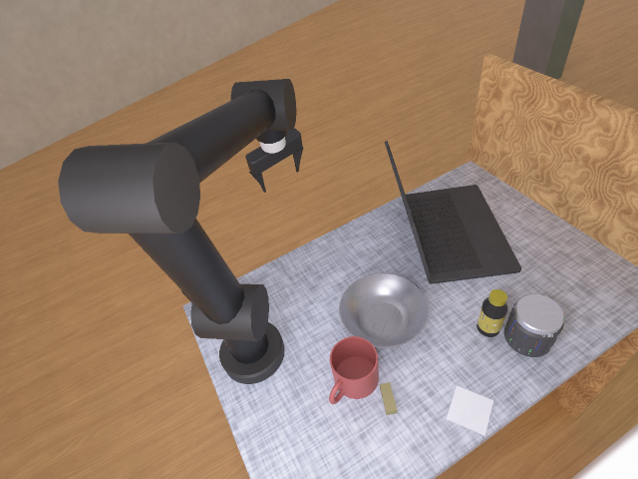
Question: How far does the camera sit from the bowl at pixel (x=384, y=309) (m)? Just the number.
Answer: 0.886

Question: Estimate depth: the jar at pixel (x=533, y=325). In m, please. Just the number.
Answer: 0.717

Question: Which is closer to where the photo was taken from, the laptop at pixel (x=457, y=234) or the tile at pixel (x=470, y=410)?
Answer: tile

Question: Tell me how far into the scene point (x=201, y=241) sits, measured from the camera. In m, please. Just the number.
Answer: 0.541

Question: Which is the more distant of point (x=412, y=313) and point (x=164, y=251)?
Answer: point (x=412, y=313)

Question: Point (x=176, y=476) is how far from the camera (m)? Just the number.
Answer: 1.351

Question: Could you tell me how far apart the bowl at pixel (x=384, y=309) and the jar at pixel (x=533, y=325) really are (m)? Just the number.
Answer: 0.291

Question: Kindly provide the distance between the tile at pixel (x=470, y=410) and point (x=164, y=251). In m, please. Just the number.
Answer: 0.586

